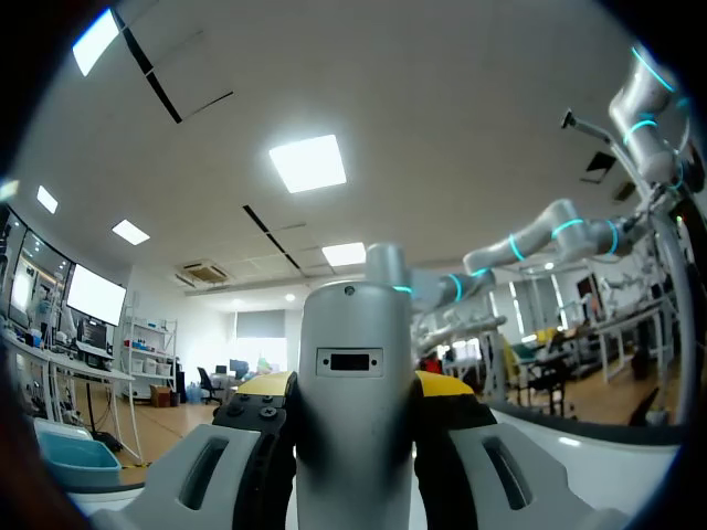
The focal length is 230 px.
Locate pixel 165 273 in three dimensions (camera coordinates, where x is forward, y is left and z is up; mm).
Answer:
(3375, 3746, 5)

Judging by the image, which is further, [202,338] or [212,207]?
[202,338]

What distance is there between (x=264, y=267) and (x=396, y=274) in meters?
3.651

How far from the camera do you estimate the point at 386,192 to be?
2419 mm

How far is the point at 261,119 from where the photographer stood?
143.8 cm

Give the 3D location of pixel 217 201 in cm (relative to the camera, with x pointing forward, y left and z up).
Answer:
(215.8, 157.1, 79.7)

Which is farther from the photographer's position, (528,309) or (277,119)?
(528,309)

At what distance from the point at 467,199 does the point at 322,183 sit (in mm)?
1736

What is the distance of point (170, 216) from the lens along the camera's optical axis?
2.145 metres

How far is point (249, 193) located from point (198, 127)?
3.145 ft

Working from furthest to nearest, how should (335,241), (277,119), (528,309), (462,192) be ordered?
(528,309) > (335,241) > (462,192) > (277,119)

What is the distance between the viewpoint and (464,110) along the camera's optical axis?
4.800 ft

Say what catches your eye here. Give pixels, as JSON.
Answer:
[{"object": "probe", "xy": [350, 375]}]

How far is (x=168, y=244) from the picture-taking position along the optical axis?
2633 mm

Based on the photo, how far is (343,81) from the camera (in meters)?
1.248

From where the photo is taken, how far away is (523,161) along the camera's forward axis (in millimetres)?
1899

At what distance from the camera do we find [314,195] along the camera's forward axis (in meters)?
2.375

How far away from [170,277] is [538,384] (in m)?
6.042
